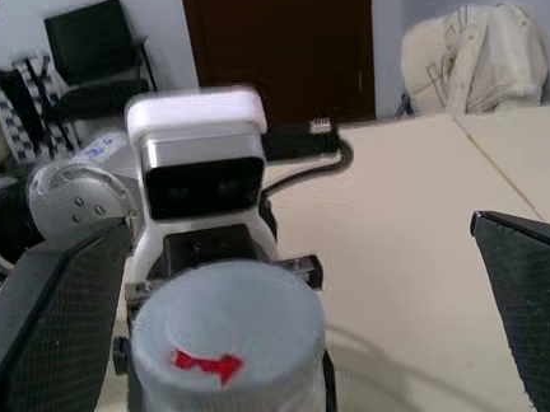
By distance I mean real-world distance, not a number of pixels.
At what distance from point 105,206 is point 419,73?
1.326 m

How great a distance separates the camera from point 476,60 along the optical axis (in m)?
1.191

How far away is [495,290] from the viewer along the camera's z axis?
3.83 inches

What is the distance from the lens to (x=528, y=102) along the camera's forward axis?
1.089 m

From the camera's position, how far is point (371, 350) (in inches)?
13.73

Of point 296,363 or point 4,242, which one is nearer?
point 296,363

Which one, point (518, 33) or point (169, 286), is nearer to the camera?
point (169, 286)

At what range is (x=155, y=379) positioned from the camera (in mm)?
102

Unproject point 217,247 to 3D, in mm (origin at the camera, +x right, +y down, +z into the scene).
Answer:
(-21, 15, 179)

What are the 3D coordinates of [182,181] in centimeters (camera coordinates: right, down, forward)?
(-2.9, -0.8, 16.0)

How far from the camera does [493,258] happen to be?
98 millimetres

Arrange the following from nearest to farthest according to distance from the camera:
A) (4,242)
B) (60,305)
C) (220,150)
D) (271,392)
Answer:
(60,305) → (271,392) → (220,150) → (4,242)

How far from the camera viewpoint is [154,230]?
18.0 cm

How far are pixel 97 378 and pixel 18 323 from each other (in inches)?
0.99

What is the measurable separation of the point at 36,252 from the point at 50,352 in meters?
0.018

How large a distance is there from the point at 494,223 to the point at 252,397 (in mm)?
58

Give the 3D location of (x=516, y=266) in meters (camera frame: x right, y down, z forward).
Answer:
(0.042, 0.010, 0.088)

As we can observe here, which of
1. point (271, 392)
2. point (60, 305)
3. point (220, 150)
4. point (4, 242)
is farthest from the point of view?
point (4, 242)

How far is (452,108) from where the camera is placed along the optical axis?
1.257 m

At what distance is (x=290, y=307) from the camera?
114 millimetres

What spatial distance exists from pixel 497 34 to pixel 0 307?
1284mm

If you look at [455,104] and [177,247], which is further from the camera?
[455,104]

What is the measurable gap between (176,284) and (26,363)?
0.062 meters
